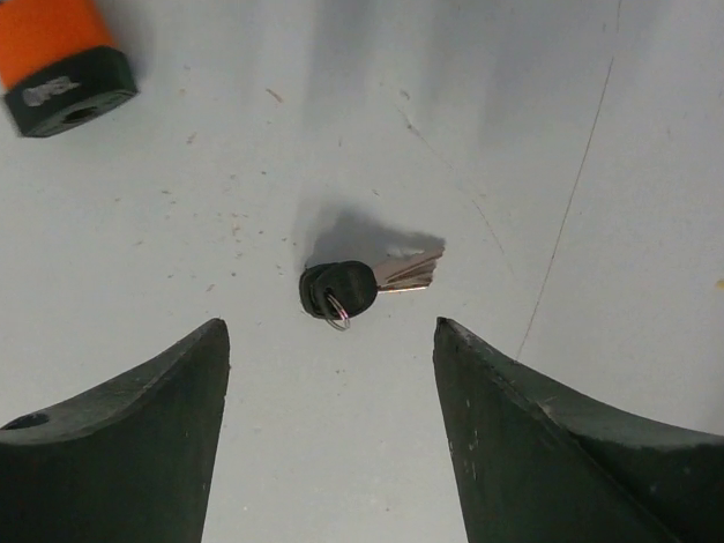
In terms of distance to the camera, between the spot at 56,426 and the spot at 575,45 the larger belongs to the spot at 575,45.
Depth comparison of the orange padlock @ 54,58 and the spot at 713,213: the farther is the spot at 713,213.
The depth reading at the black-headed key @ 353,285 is 19.1 centimetres.
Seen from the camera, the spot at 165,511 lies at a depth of 9.0 centimetres.
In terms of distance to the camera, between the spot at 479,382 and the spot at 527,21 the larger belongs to the spot at 527,21.
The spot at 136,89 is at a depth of 18.1 centimetres.
